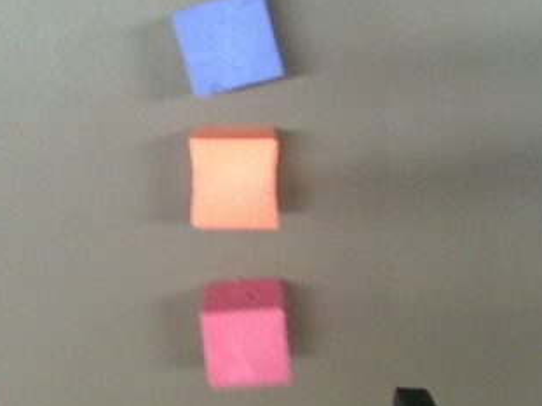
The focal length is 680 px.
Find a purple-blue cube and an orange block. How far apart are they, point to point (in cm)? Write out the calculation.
Purple-blue cube: pixel (225, 33), depth ~ 44.8 cm
Orange block: pixel (234, 159), depth ~ 47.5 cm
Difference in the image plane ~ 8.3 cm
Depth difference = 47.5 - 44.8 = 2.7 cm
Straight-line distance = sqrt(difference in the image plane**2 + depth difference**2) = sqrt(8.3**2 + 2.7**2) = 8.7 cm
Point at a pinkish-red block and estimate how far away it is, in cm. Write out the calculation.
Position in the image: (244, 342)
Opposite edges: (240, 282), (249, 388)
Span in the image = sqrt((249 - 240)**2 + (388 - 282)**2) = 106 px
True span ~ 7.9 cm
Distance from the camera = focal length * true span / span in the image = 680 * 7.9 / 106 = 50.7 cm
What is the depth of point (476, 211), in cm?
52.6
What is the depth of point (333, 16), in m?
0.500
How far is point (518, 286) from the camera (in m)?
0.537
